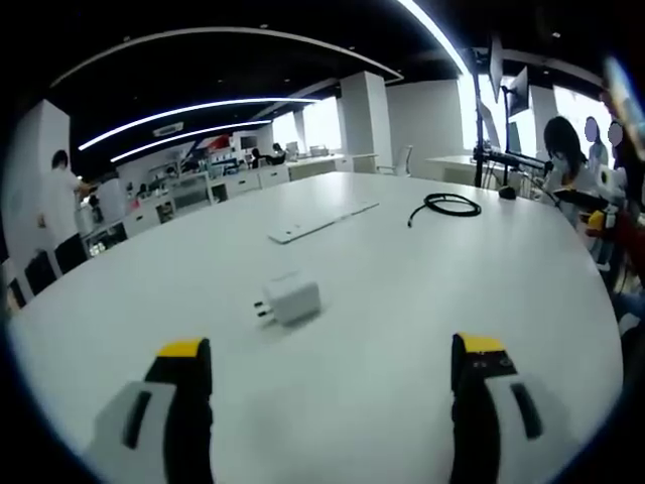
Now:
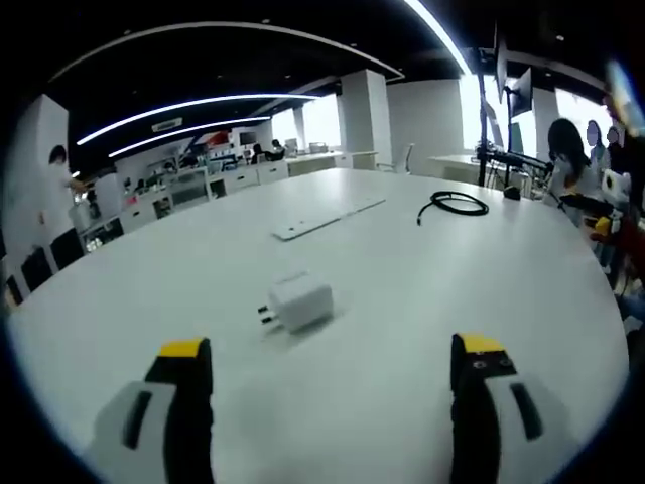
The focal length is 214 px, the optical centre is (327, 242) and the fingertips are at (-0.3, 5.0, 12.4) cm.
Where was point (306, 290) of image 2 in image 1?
[296, 286]
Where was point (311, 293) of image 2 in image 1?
[300, 289]
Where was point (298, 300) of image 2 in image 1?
[290, 296]
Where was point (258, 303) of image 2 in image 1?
[254, 299]
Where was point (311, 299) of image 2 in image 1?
[302, 295]
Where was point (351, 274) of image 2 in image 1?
[342, 274]
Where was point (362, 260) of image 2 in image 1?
[354, 261]
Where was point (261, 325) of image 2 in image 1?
[257, 318]
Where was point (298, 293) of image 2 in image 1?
[289, 289]
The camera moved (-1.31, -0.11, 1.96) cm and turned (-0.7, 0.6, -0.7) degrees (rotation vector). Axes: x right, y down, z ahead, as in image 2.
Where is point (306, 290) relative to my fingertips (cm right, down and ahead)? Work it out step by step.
Match in image 1: (296, 286)
Lens distortion: small
Corrected for the turn = (296, 286) rotated by (0.7, -0.6, 0.7) degrees = (293, 283)
Disparity in x = 293 - 306 = -13 px
Pixels from centre = 293 - 327 = -34 px
Depth = (focal length · move right - pixels from centre · move ahead) / disparity = (214 · (-1.31) - (-34) · 1.96) / (-13) = (-280.34 - (-66.64)) / (-13) = -213.7 / (-13) = 16.4 cm
Right of the camera = (x - centre x) · depth / focal length = (306 - 327) · 16.4 / 214 = -1.6 cm
Down from the camera = (y - centre y) · depth / focal length = (290 - 242) · 16.4 / 214 = 3.7 cm
Offset = (right, down, depth) - fingertips = (-1.6, 3.7, 16.4) - (-0.3, 5.0, 12.4) = (-1.3, -1.3, 4.0) cm
Between the fingers? no
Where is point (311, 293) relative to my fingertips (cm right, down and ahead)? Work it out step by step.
Match in image 1: (300, 289)
Lens distortion: small
Corrected for the turn = (300, 289) rotated by (0.7, -0.6, 0.7) degrees = (297, 286)
Disparity in x = 297 - 311 = -14 px
Pixels from centre = 297 - 327 = -30 px
Depth = (focal length · move right - pixels from centre · move ahead) / disparity = (214 · (-1.31) - (-30) · 1.96) / (-14) = (-280.34 - (-58.8)) / (-14) = -221.54 / (-14) = 15.8 cm
Right of the camera = (x - centre x) · depth / focal length = (311 - 327) · 15.8 / 214 = -1.2 cm
Down from the camera = (y - centre y) · depth / focal length = (293 - 242) · 15.8 / 214 = 3.8 cm
Offset = (right, down, depth) - fingertips = (-1.2, 3.8, 15.8) - (-0.3, 5.0, 12.4) = (-0.9, -1.2, 3.4) cm
Between the fingers? no
